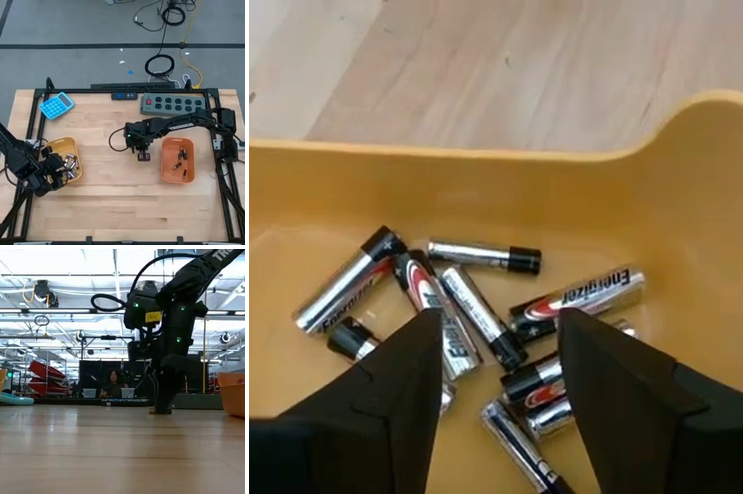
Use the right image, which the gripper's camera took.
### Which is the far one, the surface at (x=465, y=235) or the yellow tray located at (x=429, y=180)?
That's the surface at (x=465, y=235).

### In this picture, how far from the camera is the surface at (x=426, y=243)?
Roughly 0.179 metres.

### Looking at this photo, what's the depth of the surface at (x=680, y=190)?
Roughly 0.141 metres.

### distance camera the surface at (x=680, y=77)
Roughly 0.203 metres.

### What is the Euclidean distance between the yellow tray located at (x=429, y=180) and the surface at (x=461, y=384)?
Somewhere around 0.076 metres.

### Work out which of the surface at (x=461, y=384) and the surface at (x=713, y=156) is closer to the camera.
The surface at (x=713, y=156), I think.

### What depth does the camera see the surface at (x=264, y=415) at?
Looks like 0.160 metres.

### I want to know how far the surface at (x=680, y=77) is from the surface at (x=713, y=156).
Looks like 0.096 metres.

